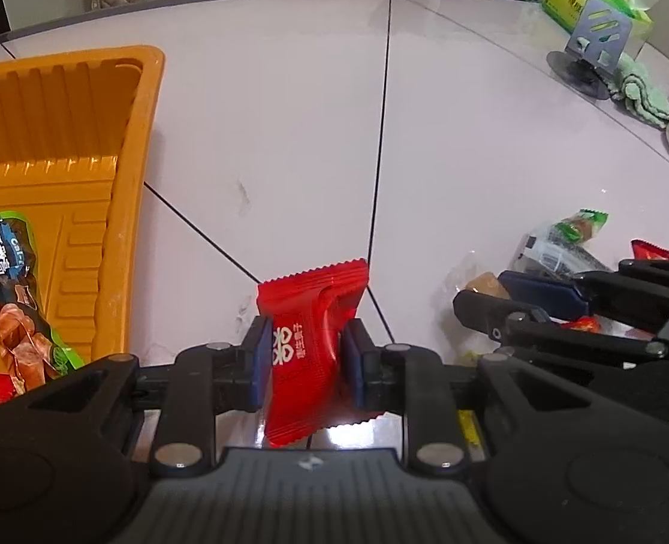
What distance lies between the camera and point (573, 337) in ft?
0.47

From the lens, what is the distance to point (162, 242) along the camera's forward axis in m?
0.23

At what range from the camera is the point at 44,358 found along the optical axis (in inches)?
6.63

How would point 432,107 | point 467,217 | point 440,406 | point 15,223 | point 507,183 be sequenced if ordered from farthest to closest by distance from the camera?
point 432,107 → point 507,183 → point 467,217 → point 15,223 → point 440,406

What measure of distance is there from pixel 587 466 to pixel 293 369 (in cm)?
10.8

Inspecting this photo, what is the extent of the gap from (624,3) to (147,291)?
24.61 inches

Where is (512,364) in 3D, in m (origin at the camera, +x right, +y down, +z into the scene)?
(0.041, 0.022, 0.096)

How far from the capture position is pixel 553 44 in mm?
460

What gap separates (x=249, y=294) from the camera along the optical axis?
23.0 centimetres

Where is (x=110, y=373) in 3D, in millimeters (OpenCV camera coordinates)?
(-47, 23, 86)

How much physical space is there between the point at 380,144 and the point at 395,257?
0.09 meters

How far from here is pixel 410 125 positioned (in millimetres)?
321

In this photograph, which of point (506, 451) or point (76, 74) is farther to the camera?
point (76, 74)

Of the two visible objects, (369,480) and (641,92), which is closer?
(369,480)

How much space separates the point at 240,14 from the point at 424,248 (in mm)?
295

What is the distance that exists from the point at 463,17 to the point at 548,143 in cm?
21.6

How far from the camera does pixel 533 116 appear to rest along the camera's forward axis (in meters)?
0.36

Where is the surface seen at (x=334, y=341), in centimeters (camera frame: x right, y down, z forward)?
(0.0, 2.4, 15.2)

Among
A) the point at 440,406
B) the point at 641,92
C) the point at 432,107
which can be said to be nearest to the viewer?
the point at 440,406

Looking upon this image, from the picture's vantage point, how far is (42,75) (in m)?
0.20

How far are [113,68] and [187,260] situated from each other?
121mm

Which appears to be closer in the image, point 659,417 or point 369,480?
point 369,480

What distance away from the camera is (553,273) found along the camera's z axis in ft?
0.80
